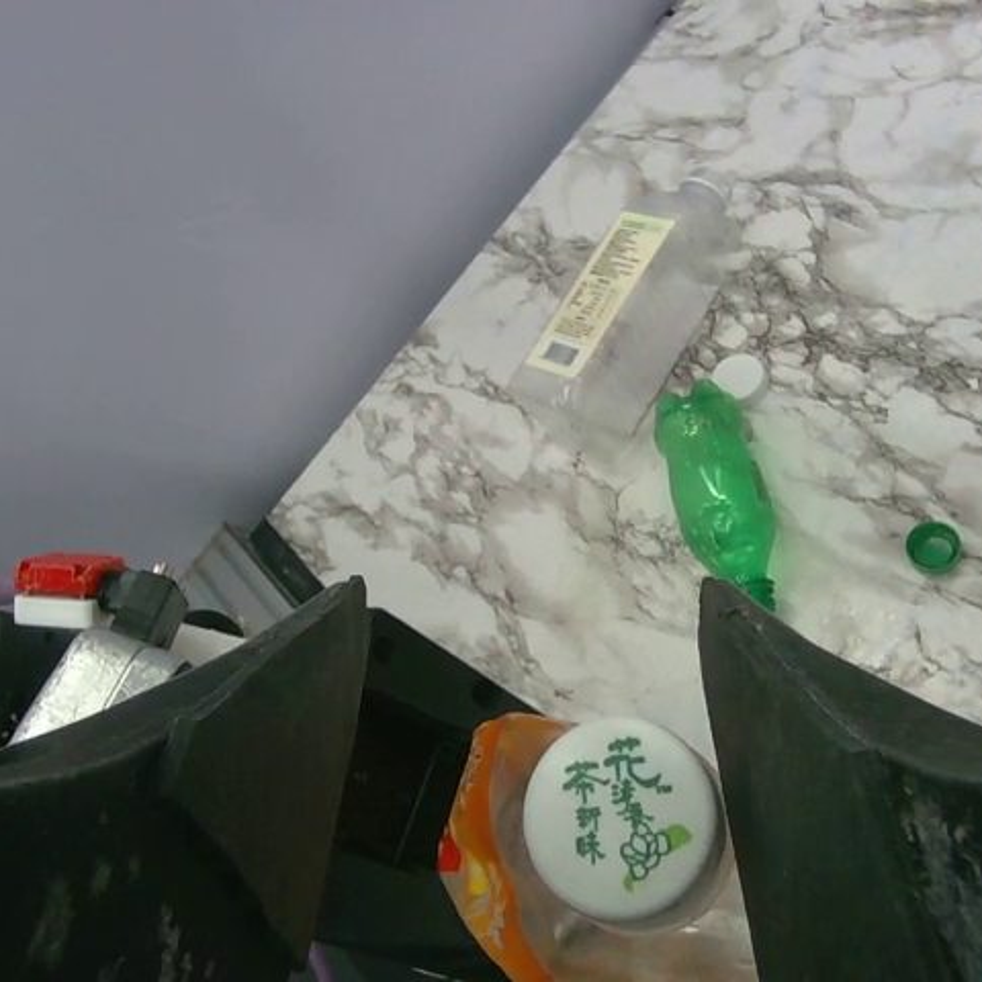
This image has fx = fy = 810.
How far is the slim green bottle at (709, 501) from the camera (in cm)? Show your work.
Real size ≈ 5.7 cm
Edges: (676, 512), (764, 485)
Size in the image = sqrt((764 - 676)^2 + (512 - 485)^2) = 92 px
Depth = focal length * real size / size in the image = 810 * 5.7 / 92 = 50.2 cm
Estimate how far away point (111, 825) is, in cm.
6.6
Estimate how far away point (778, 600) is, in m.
0.510
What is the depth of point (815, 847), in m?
0.080
